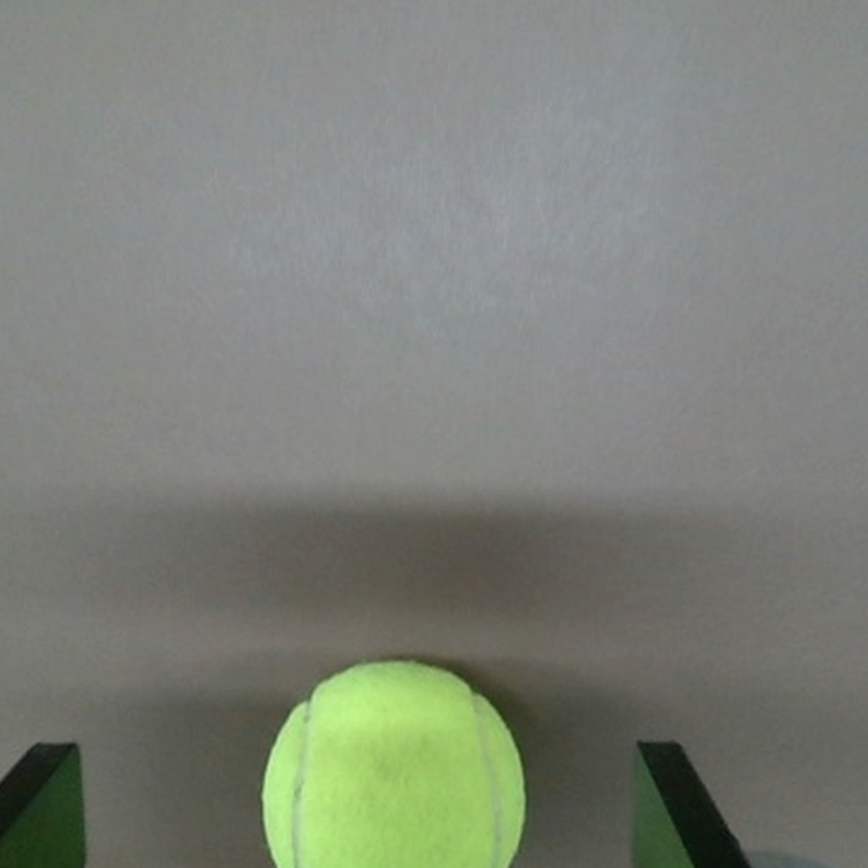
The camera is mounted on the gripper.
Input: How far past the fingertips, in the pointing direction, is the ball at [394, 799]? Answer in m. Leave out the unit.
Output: 0.049
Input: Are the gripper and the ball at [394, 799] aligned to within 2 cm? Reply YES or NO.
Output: NO
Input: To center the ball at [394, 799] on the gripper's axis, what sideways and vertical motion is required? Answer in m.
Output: 0.004 right / 0.033 down
